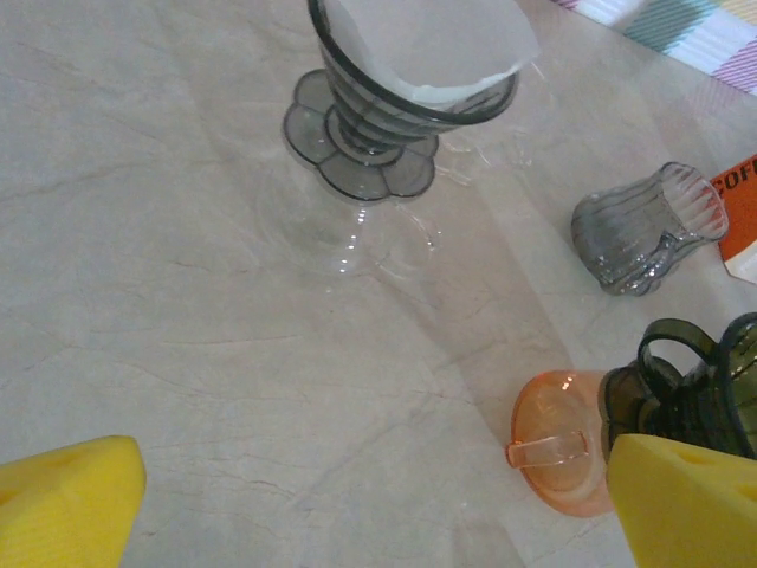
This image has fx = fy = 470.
Aiming the tool tip at the grey dripper located at x=361, y=131 without moving forward requires 0.2 inches to the left and 1.5 inches up.
Ignoring sideways offset, the orange dripper located at x=550, y=444 is ahead of the fingertips along the approach axis by 5.4 inches.
Looking down the gripper's axis, the fingertips are behind the grey dripper located at x=361, y=131 by 6.9 inches.
The left-right offset of the orange dripper located at x=550, y=444 with respect to the end effector is 4.1 inches to the right.
